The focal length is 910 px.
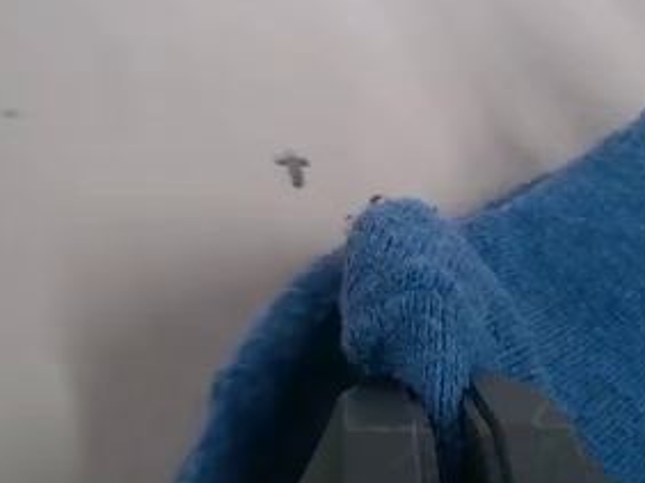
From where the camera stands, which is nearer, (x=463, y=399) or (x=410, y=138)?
(x=463, y=399)

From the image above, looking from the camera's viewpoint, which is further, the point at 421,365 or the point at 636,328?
the point at 636,328

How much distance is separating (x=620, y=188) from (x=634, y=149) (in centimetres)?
1.9

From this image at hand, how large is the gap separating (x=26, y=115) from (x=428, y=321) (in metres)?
0.087

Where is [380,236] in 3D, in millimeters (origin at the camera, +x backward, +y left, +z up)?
(-102, -7, 0)

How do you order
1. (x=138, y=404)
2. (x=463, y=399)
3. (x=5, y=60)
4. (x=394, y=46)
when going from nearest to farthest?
(x=463, y=399) < (x=138, y=404) < (x=5, y=60) < (x=394, y=46)

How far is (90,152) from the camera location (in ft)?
0.493

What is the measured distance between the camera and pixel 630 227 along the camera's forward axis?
0.502ft

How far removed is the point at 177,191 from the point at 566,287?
66mm

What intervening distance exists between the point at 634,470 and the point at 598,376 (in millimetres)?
15

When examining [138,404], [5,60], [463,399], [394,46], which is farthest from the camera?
[394,46]

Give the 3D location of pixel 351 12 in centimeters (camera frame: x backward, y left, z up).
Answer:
(-21.7, -0.7, 5.3)

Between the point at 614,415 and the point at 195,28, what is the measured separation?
11.2cm

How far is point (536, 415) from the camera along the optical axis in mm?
79

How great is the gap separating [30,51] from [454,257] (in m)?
0.093

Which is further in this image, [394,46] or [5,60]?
[394,46]

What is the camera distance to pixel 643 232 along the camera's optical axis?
15.2cm

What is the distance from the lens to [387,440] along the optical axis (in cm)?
7.5

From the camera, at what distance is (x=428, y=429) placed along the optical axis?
7.9 centimetres

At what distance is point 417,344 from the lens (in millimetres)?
88

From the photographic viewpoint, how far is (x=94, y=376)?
0.122 meters

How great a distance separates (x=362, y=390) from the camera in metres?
0.085

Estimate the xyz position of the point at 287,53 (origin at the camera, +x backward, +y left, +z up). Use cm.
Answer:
(-19.5, 0.7, 3.9)
